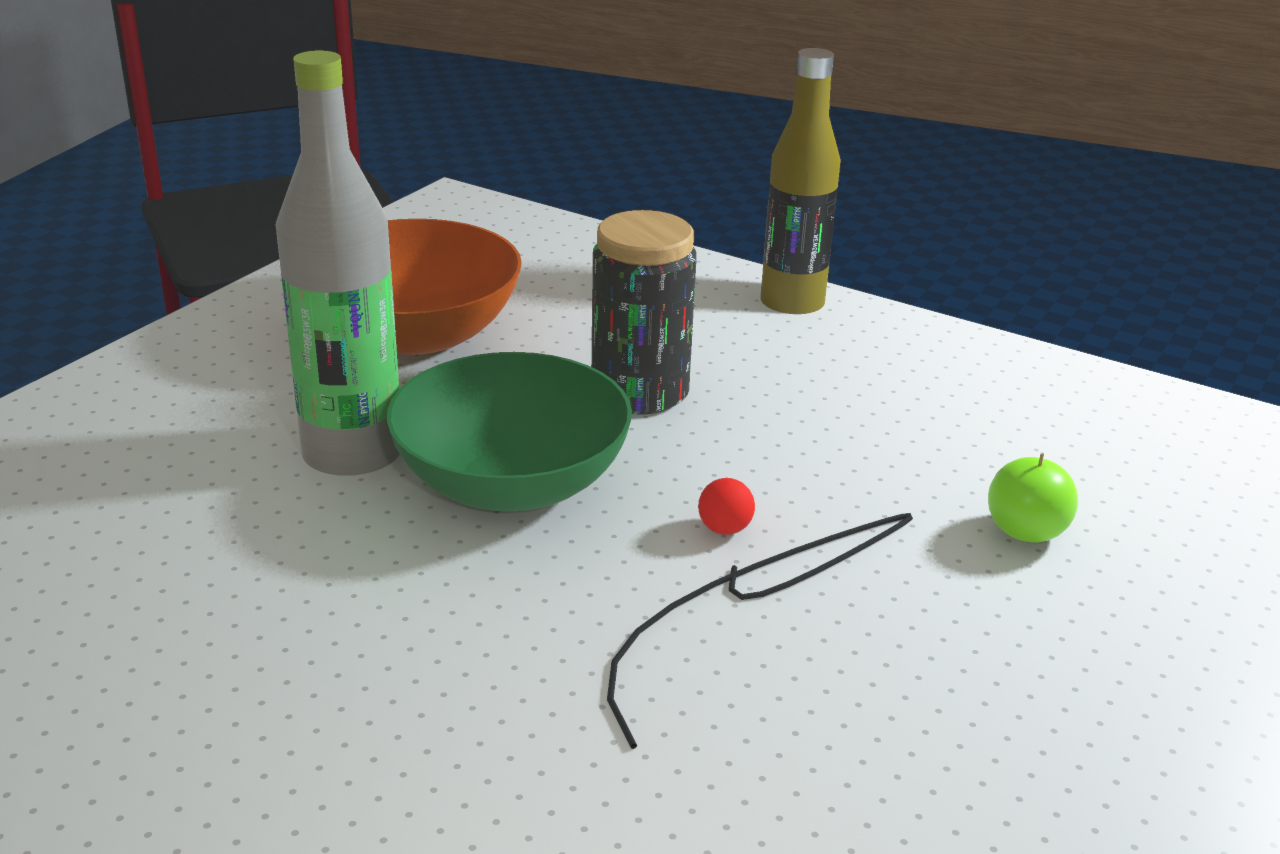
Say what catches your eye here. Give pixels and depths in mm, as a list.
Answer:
- bowl (509, 428): 1096 mm

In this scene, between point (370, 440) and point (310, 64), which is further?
point (370, 440)

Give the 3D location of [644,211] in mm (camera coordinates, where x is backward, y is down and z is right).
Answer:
(-1119, -169, 4)

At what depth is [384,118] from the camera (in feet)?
14.44

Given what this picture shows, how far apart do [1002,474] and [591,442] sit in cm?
29.9

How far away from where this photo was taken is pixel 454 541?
3.240 ft

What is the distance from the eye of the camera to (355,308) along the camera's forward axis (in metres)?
0.98

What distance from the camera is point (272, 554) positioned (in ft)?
3.18

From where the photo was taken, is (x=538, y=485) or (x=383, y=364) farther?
(x=383, y=364)

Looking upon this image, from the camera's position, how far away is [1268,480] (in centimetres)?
108.4

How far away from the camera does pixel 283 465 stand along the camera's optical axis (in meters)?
1.06

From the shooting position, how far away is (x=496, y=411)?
1.10 m

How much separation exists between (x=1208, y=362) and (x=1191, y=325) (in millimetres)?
182

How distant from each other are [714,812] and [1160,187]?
3.74m

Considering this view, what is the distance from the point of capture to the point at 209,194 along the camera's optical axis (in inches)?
106.06

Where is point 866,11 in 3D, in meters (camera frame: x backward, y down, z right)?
(-4.436, -1.292, 0.704)

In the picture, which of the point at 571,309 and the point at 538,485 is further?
the point at 571,309

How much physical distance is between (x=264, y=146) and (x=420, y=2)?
1054 mm
